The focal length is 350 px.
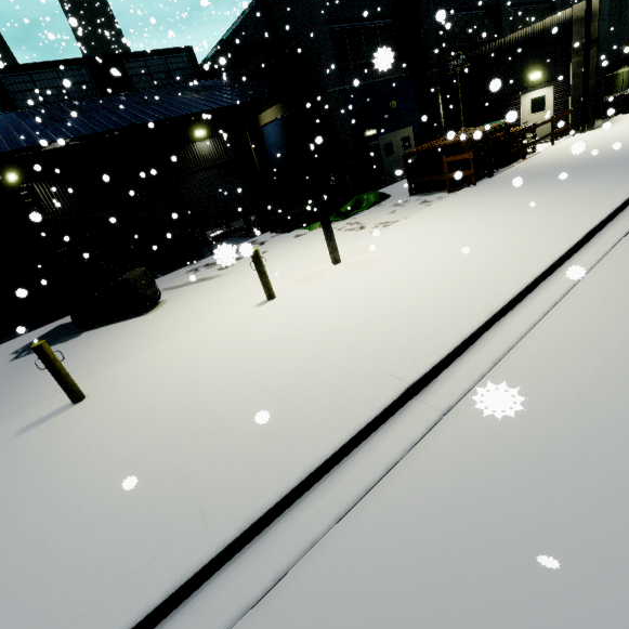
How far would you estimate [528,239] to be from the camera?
661 centimetres

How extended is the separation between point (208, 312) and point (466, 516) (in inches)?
293

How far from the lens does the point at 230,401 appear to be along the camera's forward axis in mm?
4622

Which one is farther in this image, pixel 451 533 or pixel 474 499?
pixel 474 499

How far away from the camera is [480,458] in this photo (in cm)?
310

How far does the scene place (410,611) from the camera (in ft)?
7.36

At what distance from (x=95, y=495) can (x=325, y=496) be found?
2.56 meters

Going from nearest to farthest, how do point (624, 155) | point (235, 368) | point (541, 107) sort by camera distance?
1. point (235, 368)
2. point (624, 155)
3. point (541, 107)

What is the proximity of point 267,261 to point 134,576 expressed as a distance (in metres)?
9.95

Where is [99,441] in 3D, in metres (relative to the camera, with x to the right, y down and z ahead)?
(-2.91, 1.72, 4.69)

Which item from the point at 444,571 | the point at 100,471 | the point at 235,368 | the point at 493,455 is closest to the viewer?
the point at 444,571

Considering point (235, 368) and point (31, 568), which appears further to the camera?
point (235, 368)

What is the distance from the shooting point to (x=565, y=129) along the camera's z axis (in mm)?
16794

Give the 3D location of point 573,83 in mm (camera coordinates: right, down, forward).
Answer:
(11690, -10391, 15697)

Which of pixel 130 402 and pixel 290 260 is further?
pixel 290 260

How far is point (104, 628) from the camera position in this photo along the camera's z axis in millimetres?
2437

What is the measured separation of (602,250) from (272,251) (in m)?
9.83

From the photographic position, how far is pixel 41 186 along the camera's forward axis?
1701 centimetres

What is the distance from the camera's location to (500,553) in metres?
2.38

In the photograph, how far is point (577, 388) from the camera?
347 centimetres

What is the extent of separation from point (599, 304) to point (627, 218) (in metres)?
3.49

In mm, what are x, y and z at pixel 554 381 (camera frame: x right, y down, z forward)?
(2564, 719, 3632)

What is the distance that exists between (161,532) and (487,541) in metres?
2.71
